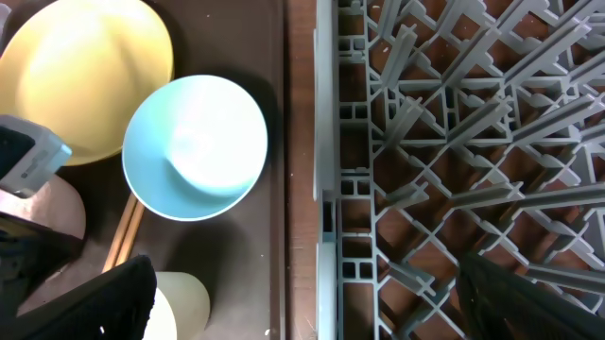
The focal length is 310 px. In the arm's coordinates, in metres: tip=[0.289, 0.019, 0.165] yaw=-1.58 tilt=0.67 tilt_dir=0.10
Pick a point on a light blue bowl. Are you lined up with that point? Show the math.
Light blue bowl: pixel (202, 109)
Going straight down, the gripper lands at: (312, 264)
Error right in the picture ≈ -0.102 m
Error up in the picture ≈ 0.129 m
Picture right, in the arm's axes = (cos(yaw), sin(yaw)) = (cos(-1.58), sin(-1.58)) = (-0.009, -1.000)
Picture up, in the arm's axes = (-sin(yaw), cos(yaw)) = (1.000, -0.009)
Move = error right × picture right + error up × picture up = -0.102 × (-0.009, -1.000) + 0.129 × (1.000, -0.009) = (0.130, 0.101) m
Goal = tip + move = (0.289, 0.019) + (0.130, 0.101) = (0.419, 0.120) m
Distance to move = √(0.130² + 0.101²) = 0.165 m
Lined up (within 0.02 m)? 0.165 ≥ 0.02, so no
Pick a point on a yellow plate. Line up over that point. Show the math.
Yellow plate: pixel (87, 58)
Going straight down, the gripper lands at: (312, 264)
Error right in the picture ≈ -0.239 m
Error up in the picture ≈ 0.198 m
Picture right, in the arm's axes = (cos(yaw), sin(yaw)) = (cos(-1.58), sin(-1.58)) = (-0.009, -1.000)
Picture up, in the arm's axes = (-sin(yaw), cos(yaw)) = (1.000, -0.009)
Move = error right × picture right + error up × picture up = -0.239 × (-0.009, -1.000) + 0.198 × (1.000, -0.009) = (0.200, 0.237) m
Goal = tip + move = (0.289, 0.019) + (0.200, 0.237) = (0.489, 0.256) m
Distance to move = √(0.200² + 0.237²) = 0.310 m
Already lined up (within 0.02 m)? 0.310 ≥ 0.02, so no
